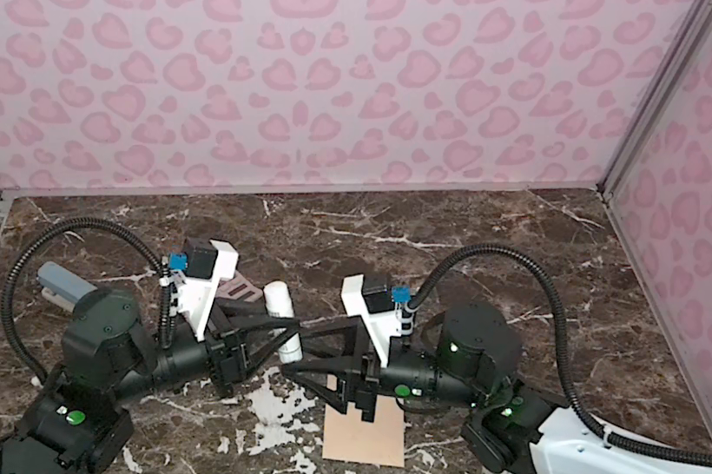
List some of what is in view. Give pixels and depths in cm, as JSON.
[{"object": "grey blue stapler", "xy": [62, 287], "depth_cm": 103.0}]
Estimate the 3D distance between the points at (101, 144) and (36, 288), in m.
0.289
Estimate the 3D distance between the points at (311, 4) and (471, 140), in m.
0.404
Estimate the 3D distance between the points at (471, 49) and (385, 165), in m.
0.268
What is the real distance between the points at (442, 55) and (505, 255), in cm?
61.7
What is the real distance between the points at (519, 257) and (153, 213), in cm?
79.4
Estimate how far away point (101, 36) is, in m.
1.030
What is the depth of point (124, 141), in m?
1.182
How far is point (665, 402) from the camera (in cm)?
95.4
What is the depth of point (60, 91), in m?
1.106
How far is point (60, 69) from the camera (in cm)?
107.2
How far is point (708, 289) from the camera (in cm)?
101.5
